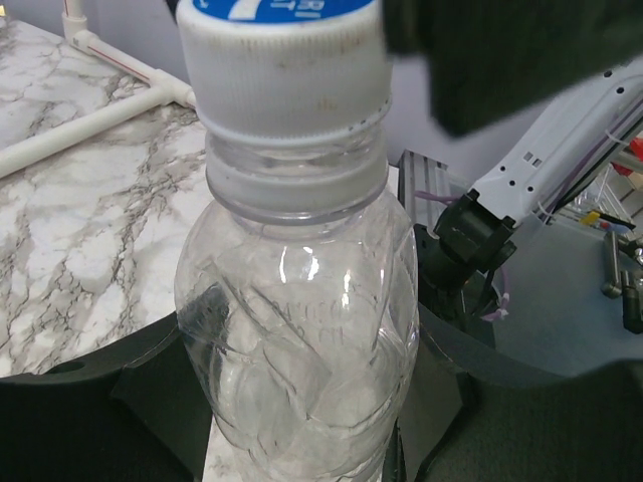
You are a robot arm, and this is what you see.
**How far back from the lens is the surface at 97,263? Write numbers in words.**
Forty centimetres.

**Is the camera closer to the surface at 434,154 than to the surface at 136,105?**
No.

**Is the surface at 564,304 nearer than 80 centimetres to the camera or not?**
Yes.

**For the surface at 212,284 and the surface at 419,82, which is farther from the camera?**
The surface at 419,82.

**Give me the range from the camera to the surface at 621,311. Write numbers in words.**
Sixty-four centimetres.

